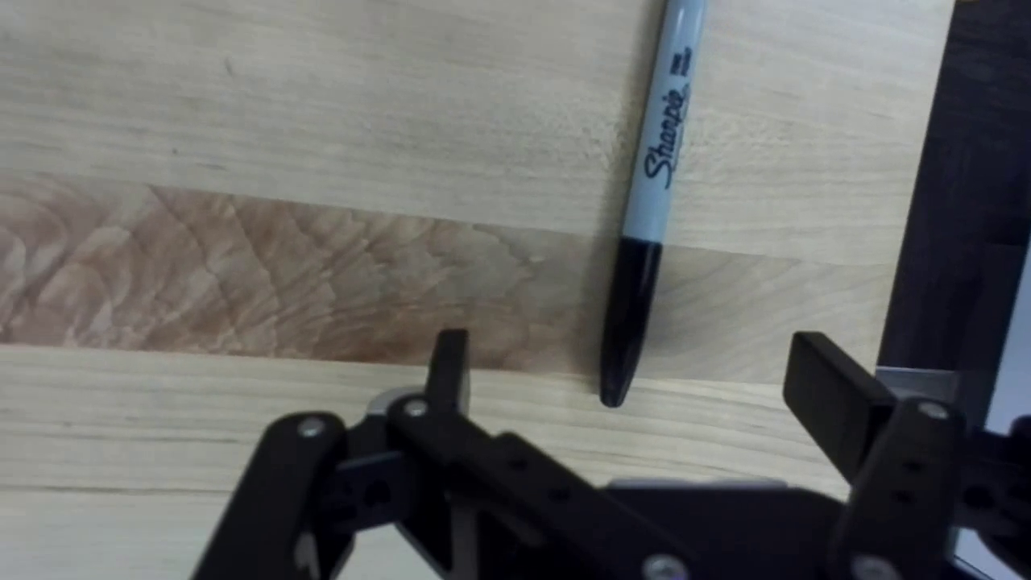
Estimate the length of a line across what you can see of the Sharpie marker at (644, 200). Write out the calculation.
Actual size ≈ 1.2 cm
Opposite edges: (628, 198), (669, 205)
Size in pixels = √((669 − 628)² + (205 − 198)²) = 42 px
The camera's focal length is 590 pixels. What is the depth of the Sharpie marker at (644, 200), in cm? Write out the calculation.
Distance from the camera = focal length × actual size ÷ size in pixels = 590 × 1.2 ÷ 42 = 16.9 cm
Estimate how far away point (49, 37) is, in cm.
13.7
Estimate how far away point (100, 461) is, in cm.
15.5
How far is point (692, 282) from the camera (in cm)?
18.7
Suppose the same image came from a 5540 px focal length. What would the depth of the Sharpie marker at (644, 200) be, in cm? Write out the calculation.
Distance from the camera = focal length × actual size ÷ size in pixels = 5540 × 1.2 ÷ 42 = 158.3 cm
